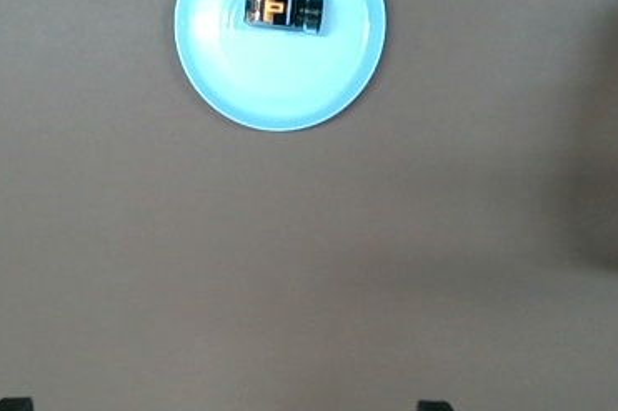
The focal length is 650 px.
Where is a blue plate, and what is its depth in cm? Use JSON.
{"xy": [279, 80], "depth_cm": 58.6}
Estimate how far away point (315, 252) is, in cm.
61.9
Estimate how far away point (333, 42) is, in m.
0.577
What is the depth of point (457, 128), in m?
0.592
